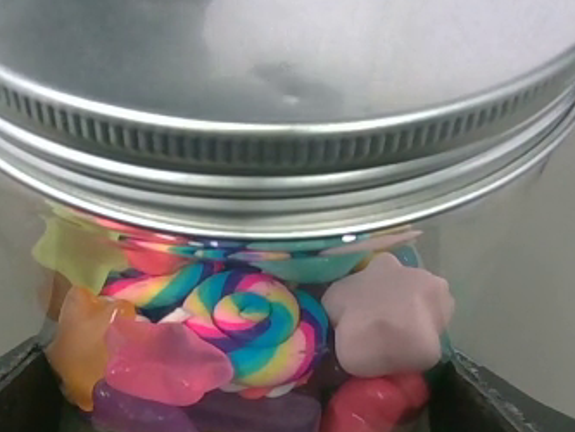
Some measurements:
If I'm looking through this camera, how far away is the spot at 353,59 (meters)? 0.071 m
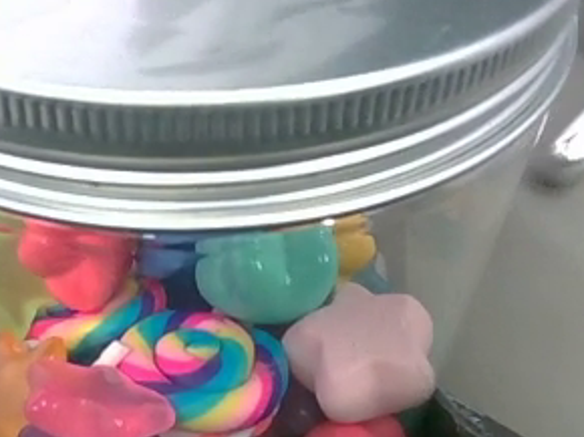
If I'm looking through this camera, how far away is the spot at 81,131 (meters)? 0.071 m
